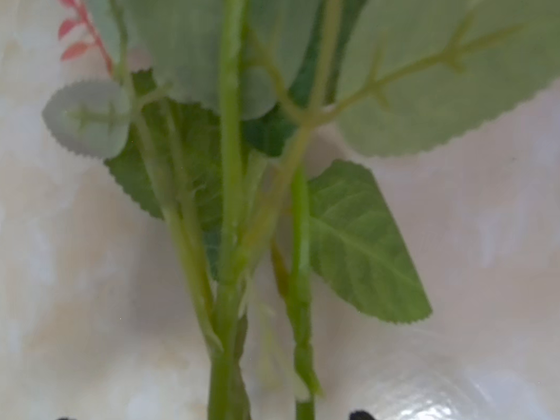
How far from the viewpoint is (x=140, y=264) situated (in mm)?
113

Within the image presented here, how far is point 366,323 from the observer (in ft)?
0.378

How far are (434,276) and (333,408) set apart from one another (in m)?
0.049

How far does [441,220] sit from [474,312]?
27 millimetres

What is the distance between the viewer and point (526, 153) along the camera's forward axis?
11.9 centimetres

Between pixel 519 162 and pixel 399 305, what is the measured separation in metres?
0.053

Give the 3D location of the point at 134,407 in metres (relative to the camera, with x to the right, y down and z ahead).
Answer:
(-0.051, 0.064, 0.112)

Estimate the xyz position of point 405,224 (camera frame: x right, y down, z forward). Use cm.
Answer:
(3.6, 0.5, 11.7)

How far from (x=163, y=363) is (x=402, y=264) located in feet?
0.264

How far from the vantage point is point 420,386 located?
0.115 metres

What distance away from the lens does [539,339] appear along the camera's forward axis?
117mm

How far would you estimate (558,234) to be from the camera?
0.118 meters

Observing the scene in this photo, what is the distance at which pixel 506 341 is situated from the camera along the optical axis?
0.382 ft

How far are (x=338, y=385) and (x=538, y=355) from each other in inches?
2.23

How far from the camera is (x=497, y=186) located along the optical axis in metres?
0.118

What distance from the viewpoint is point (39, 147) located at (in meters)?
0.114

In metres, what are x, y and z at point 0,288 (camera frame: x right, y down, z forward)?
(-0.102, 0.026, 0.111)
